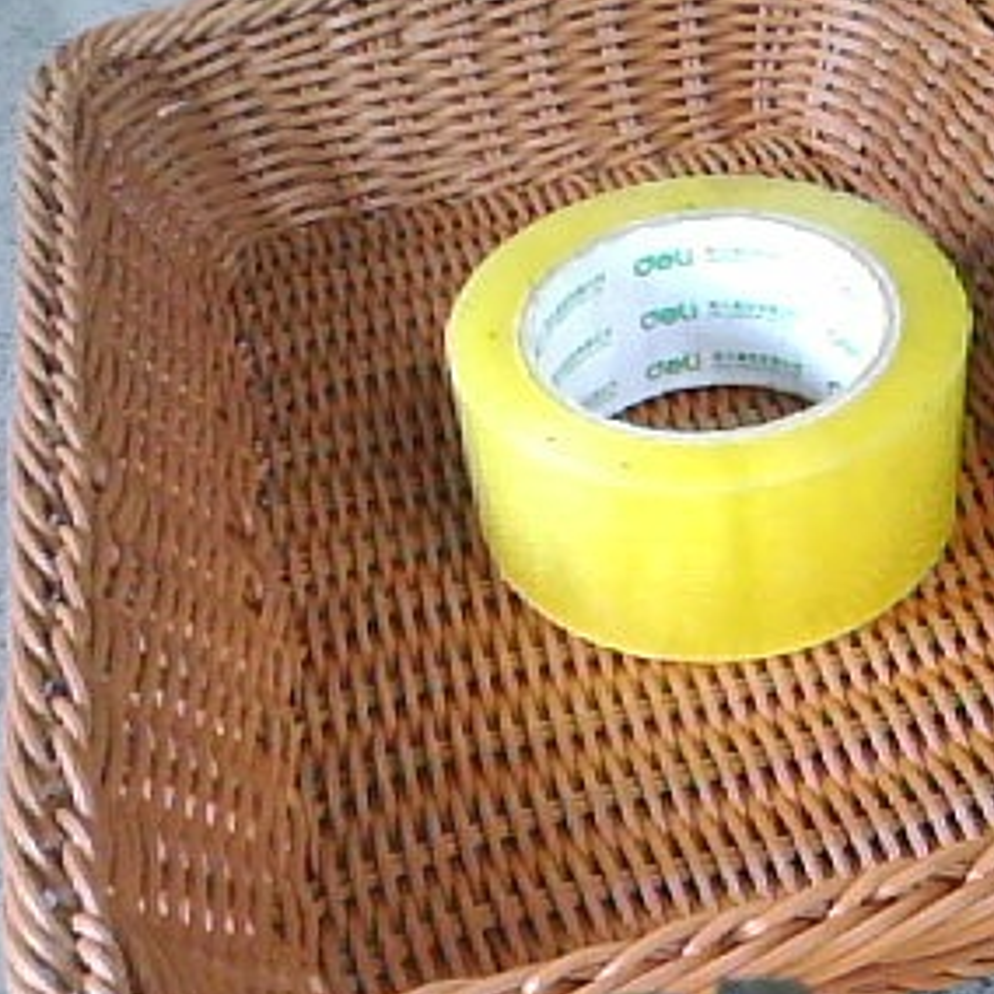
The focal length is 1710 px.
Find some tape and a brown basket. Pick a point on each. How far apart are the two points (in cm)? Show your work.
Tape: at (764, 537), depth ≈ 33.4 cm
Brown basket: at (344, 827), depth ≈ 33.3 cm
Difference across the image ≈ 9.9 cm
Depth difference = 33.4 - 33.3 = 0.1 cm
Distance = √(difference across the image² + depth difference²) = √(9.9² + 0.1²) = 9.9 cm
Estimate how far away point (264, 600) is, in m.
0.373
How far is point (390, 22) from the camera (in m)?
0.467
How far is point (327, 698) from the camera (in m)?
0.360
